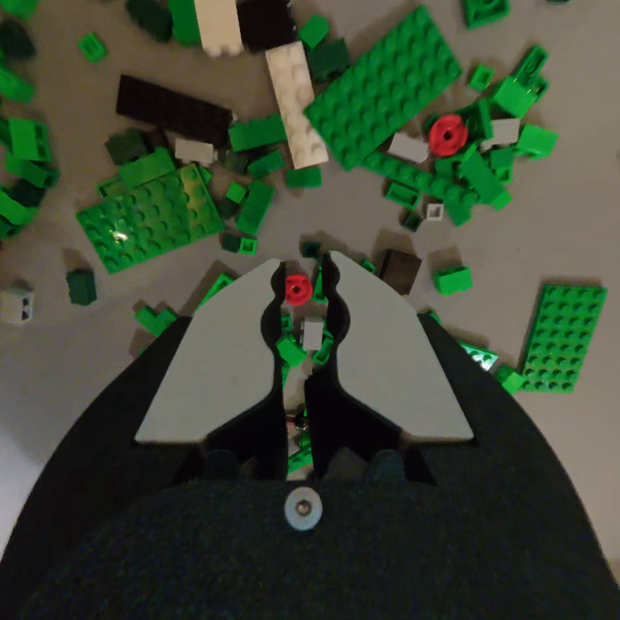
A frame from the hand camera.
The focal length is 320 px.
Point (395, 77) appears at a camera distance of 5.1 in.
From the lens, point (543, 161) is about 5.8 in away.
Between point (543, 161) and point (596, 139), the distance is 1.0 in.
Of point (402, 328) and point (50, 85), the camera is closer to point (402, 328).
